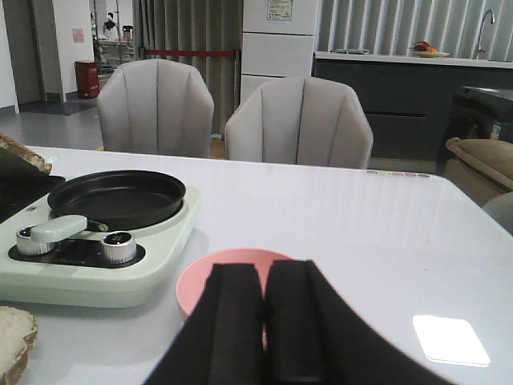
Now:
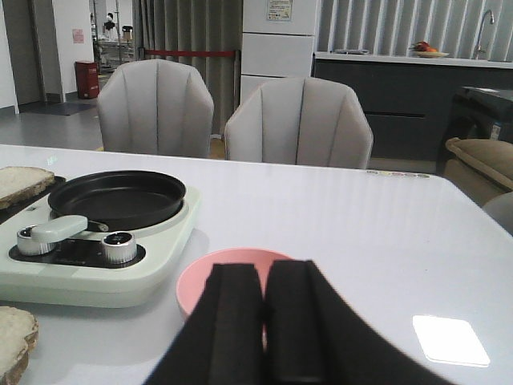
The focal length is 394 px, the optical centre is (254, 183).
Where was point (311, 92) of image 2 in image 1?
[311, 92]
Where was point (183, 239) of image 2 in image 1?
[182, 239]
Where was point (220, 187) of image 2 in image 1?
[220, 187]
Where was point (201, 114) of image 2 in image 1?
[201, 113]
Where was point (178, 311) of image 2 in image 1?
[178, 311]
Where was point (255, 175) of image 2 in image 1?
[255, 175]
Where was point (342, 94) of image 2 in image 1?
[343, 93]
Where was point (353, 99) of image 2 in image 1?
[353, 99]
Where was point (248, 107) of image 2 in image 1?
[249, 106]
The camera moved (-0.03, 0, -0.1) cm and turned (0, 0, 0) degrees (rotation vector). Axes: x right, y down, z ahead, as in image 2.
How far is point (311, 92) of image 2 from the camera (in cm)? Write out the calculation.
In image 1: (311, 92)
Lens distortion: small
Corrected for the turn = (311, 92) rotated by (0, 0, 0) degrees = (311, 92)
Parallax in x = 311 - 311 = 0 px, too small to triangulate
Depth by eye ~ 133.1 cm
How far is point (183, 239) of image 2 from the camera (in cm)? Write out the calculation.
In image 1: (182, 239)
Lens distortion: small
Corrected for the turn = (182, 239) rotated by (0, 0, 0) degrees = (182, 239)
Parallax in x = 182 - 183 = -1 px, too small to triangulate
Depth by eye ~ 45.4 cm
